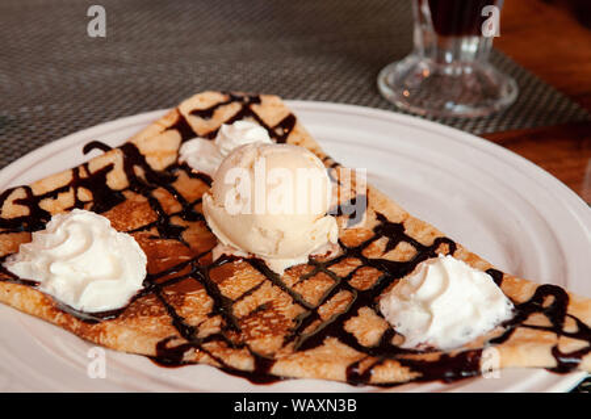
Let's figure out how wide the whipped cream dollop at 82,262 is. 4.8 centimeters
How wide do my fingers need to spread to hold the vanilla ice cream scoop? 5.5 centimeters
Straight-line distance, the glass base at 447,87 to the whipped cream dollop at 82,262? 24.7 centimeters
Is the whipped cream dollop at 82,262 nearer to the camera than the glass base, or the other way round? The whipped cream dollop
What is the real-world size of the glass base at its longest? 7.6 centimeters
